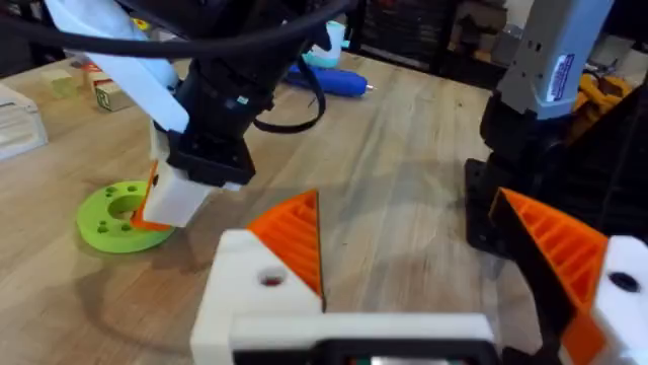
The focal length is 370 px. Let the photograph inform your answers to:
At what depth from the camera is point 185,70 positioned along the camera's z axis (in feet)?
2.23

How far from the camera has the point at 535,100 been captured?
382mm

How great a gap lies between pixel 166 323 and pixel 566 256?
0.28 m

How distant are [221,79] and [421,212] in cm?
31.0

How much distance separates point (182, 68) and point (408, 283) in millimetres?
564

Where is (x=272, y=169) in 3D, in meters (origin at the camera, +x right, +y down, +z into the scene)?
(-0.063, -0.021, 0.482)

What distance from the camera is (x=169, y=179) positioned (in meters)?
0.26

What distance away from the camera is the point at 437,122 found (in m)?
0.69

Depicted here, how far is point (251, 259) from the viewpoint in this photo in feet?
0.46

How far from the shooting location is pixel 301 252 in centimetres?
14.6

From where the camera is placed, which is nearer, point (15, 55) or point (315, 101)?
point (315, 101)

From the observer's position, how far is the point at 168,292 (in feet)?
1.03

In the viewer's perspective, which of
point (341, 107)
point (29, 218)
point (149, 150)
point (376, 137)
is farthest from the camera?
point (341, 107)

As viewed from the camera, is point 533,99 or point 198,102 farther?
point 533,99

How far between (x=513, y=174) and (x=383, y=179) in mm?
159

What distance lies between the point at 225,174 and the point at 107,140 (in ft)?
0.97

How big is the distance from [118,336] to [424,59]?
1815 millimetres

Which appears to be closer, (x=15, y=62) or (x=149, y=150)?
(x=149, y=150)

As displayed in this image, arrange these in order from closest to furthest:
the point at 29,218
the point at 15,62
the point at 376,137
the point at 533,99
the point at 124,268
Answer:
the point at 124,268 < the point at 29,218 < the point at 533,99 < the point at 376,137 < the point at 15,62

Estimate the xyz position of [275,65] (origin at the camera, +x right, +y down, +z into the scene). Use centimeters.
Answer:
(-3.0, -8.1, 24.8)

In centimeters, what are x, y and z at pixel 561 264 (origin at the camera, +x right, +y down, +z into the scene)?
(9.6, 3.1, 14.7)

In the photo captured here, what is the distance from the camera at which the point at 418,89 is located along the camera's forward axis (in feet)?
2.67

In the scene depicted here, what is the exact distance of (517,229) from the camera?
6.56 inches
